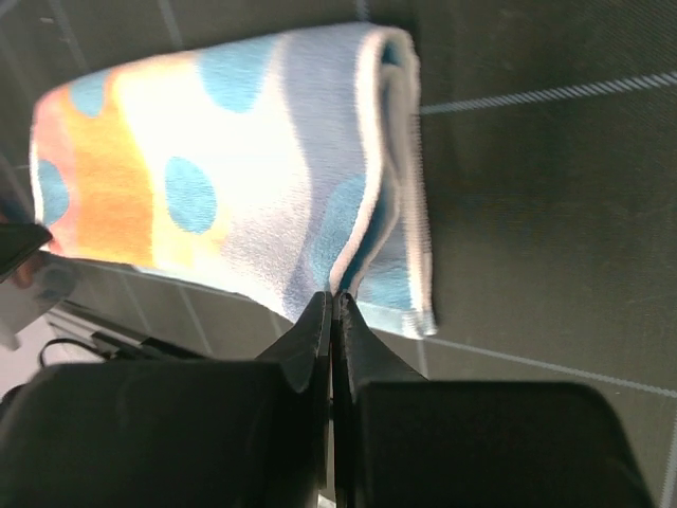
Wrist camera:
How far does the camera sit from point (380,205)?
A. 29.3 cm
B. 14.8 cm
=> B.
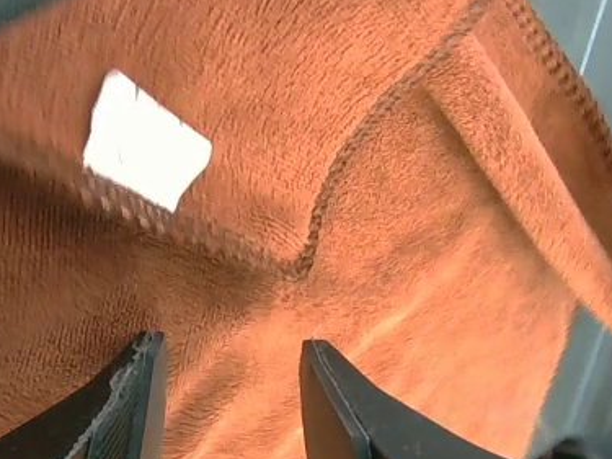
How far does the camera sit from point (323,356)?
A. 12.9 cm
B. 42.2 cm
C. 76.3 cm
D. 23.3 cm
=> A.
